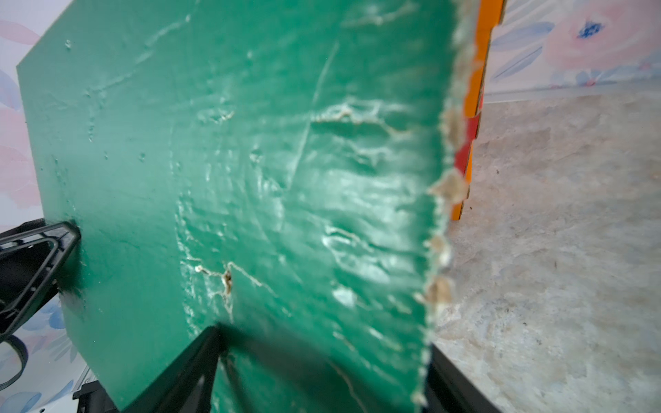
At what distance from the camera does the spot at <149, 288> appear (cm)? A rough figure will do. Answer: 13 cm
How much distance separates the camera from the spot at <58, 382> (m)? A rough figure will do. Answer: 0.58 m
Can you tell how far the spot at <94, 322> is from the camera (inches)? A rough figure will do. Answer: 8 in
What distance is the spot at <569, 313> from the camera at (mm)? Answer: 303 mm
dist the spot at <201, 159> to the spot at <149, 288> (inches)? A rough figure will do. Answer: 4 in
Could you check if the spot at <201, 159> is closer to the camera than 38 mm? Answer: nope
